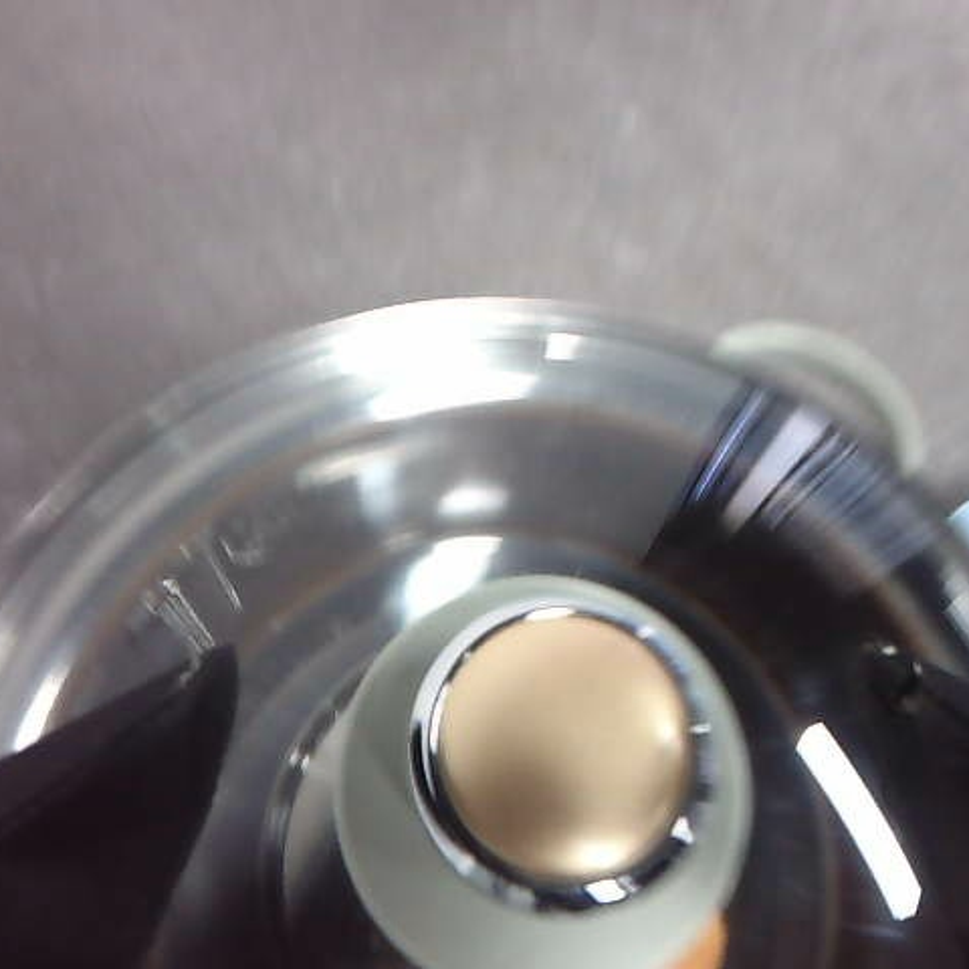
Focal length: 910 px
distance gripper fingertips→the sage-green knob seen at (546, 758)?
1.6 cm.

